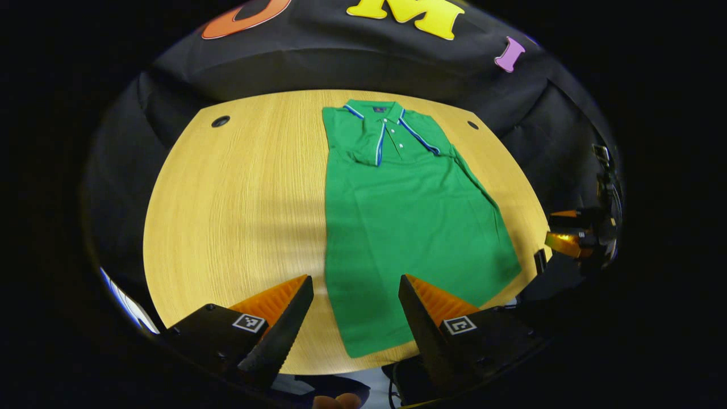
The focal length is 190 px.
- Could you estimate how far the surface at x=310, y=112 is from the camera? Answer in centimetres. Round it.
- 37 centimetres from the camera.
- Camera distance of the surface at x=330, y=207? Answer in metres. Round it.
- Somewhere near 0.25 metres.
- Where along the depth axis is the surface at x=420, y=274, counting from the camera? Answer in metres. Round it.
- Approximately 0.23 metres.
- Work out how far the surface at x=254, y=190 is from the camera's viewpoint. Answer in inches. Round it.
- I'd say 9 inches.
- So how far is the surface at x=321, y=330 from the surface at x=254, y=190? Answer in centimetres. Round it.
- My estimate is 24 centimetres.
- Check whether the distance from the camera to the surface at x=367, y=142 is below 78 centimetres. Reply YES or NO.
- YES.
